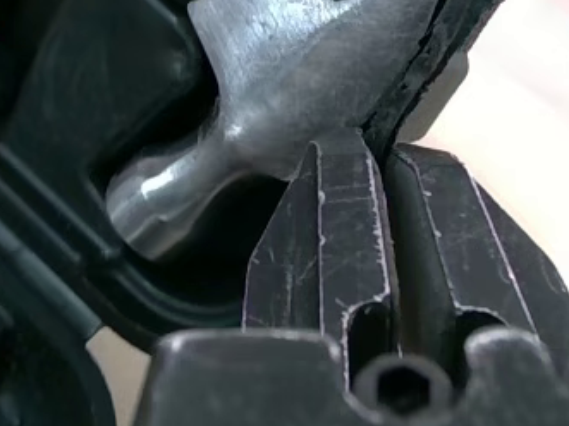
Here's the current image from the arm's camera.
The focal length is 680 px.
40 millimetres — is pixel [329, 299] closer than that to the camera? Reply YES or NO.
NO.
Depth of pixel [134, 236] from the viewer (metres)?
0.131
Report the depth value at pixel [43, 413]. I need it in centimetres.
14.5
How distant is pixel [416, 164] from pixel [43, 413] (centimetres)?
9.7
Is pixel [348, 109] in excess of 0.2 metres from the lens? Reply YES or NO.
NO.
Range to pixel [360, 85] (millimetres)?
102
